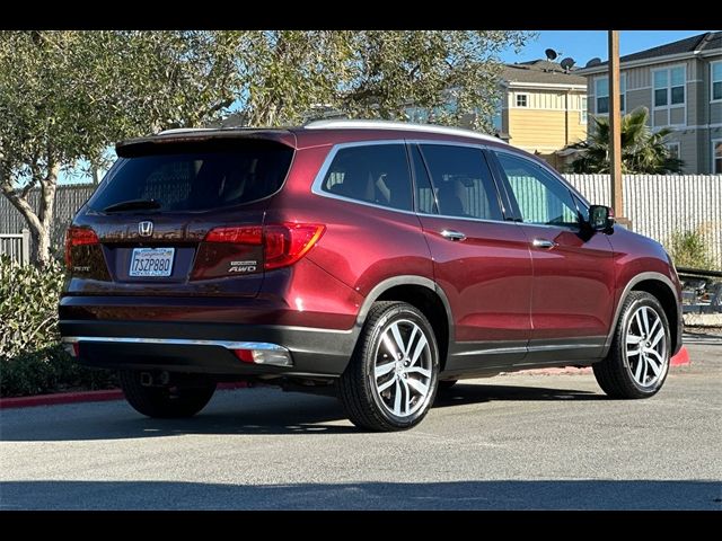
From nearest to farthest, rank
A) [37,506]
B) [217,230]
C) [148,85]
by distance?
[37,506] < [217,230] < [148,85]

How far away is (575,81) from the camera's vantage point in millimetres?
61844

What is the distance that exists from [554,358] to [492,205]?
1.27 meters

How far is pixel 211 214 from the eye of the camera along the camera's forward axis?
8.52m

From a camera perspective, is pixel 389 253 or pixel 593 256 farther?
pixel 593 256

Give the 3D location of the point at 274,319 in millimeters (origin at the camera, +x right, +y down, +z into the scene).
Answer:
(-520, 296, 8281)

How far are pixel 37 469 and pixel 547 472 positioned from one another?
285 cm

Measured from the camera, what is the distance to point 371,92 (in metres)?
22.8

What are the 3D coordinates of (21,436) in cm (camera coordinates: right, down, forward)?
(-226, 111, 916)

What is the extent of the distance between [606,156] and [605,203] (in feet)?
50.2

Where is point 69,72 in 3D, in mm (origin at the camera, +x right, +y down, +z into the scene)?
(-4176, -2835, 19688)

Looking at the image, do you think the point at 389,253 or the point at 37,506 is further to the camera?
the point at 389,253

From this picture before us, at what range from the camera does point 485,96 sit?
23.4 meters

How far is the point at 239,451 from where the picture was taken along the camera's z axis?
27.2ft

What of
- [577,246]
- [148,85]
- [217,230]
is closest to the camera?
[217,230]

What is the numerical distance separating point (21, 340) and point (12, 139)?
10592 millimetres

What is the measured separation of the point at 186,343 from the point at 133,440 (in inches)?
34.1

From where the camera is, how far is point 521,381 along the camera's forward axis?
1280cm

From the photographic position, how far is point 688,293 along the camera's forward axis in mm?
21750

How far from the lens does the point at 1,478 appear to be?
746 centimetres

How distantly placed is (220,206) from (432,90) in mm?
14489

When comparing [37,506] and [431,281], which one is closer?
[37,506]

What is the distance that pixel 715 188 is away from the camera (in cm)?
3112
